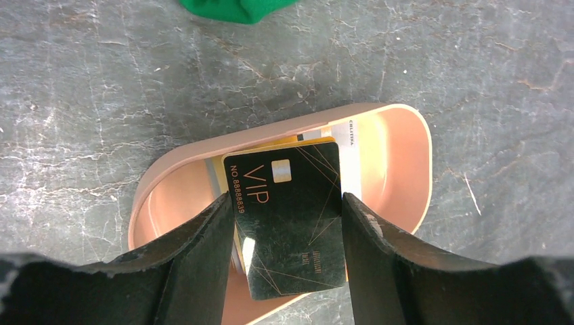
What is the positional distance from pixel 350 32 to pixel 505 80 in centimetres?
20.4

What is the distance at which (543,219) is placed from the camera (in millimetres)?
412

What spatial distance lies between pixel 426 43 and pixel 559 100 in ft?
0.83

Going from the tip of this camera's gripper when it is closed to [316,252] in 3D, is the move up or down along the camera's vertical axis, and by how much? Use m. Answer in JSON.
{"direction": "down", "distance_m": 0.027}

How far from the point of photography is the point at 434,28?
0.24 m

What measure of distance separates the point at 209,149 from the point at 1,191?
96mm

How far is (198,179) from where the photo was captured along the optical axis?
171 millimetres

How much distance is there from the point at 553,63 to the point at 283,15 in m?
0.34

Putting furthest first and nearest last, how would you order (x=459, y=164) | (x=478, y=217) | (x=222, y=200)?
(x=478, y=217) → (x=459, y=164) → (x=222, y=200)

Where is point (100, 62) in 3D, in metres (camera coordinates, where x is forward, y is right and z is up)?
(0.141, -0.093, 0.049)

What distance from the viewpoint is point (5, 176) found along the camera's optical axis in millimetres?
134

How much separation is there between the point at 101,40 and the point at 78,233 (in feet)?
0.33

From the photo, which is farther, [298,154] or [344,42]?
[344,42]

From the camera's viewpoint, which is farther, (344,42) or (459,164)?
(459,164)

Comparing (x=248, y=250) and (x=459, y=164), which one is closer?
(x=248, y=250)

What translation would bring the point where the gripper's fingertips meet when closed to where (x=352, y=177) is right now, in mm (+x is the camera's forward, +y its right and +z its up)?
(72, 48, 8)

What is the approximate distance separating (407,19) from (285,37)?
10.6 centimetres

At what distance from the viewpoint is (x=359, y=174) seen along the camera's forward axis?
22.4 centimetres

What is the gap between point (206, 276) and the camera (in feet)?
0.31

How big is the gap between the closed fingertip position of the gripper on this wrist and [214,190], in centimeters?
5.2

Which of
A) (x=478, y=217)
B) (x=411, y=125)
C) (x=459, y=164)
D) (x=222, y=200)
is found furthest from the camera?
(x=478, y=217)

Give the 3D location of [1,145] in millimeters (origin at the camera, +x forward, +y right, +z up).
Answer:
(131, -131, 8)

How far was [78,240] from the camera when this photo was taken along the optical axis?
0.15 meters

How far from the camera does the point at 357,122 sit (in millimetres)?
214

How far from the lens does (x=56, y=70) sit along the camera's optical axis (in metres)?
0.13

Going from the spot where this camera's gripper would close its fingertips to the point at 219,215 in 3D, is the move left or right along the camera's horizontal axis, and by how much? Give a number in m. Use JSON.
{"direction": "left", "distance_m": 0.026}

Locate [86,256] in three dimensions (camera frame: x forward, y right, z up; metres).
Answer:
(0.156, -0.111, -0.050)
